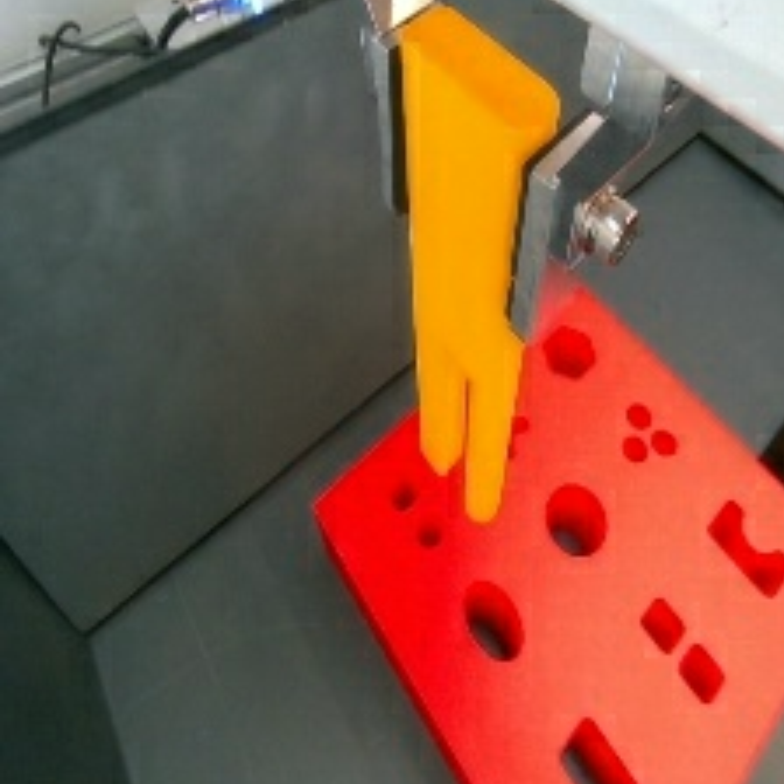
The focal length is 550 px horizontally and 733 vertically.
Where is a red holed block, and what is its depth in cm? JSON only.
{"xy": [642, 607], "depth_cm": 30.2}
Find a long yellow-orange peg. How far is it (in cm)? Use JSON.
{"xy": [474, 113], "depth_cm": 11.7}
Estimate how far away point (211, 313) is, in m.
0.362
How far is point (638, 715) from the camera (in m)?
0.276
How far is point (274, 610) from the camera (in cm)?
35.0
